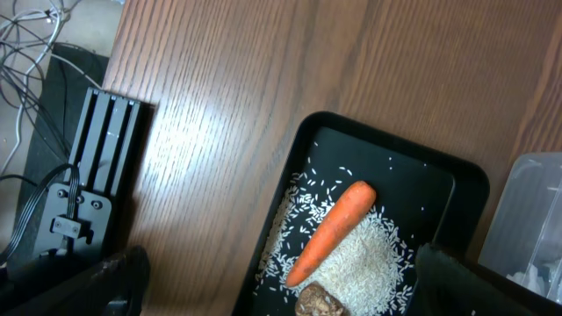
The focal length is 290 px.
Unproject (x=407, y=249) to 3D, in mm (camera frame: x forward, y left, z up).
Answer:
(302, -133, -97)

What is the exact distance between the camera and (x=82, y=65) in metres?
1.067

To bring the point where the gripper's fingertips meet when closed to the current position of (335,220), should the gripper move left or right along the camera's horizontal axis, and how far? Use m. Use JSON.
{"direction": "right", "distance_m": 0.052}

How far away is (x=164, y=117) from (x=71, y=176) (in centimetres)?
10.4

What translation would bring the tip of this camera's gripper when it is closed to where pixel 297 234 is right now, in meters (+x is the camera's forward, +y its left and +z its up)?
(0.212, -0.016, -0.048)

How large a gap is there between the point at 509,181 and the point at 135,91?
0.406 metres

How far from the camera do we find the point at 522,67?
0.291 meters

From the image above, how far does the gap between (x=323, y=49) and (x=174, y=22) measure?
161 millimetres

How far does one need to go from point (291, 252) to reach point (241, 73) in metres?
0.199

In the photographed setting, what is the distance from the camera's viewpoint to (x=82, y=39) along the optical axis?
3.485 feet

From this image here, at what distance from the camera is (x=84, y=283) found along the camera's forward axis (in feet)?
0.216

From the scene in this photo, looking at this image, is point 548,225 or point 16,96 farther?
point 16,96

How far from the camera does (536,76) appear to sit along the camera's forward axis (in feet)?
0.956

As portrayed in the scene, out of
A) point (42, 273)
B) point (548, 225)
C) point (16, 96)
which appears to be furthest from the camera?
point (16, 96)

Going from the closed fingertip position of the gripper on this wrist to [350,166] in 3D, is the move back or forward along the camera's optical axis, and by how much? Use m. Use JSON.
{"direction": "forward", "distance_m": 0.205}

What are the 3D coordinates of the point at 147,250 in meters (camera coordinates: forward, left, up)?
(0.316, 0.151, -0.103)

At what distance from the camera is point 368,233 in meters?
0.298

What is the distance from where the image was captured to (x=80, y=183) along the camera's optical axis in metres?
0.280

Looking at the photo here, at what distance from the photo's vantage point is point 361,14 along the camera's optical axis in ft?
0.964

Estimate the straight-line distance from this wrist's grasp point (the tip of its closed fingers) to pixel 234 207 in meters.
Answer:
0.222

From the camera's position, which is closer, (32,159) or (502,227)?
(502,227)

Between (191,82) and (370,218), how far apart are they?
0.779 ft

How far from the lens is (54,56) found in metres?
1.069

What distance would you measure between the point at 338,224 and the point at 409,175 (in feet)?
0.305

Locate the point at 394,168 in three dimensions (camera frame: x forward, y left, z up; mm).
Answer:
(299, -117, -11)

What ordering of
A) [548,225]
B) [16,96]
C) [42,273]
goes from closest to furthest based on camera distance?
[548,225]
[42,273]
[16,96]
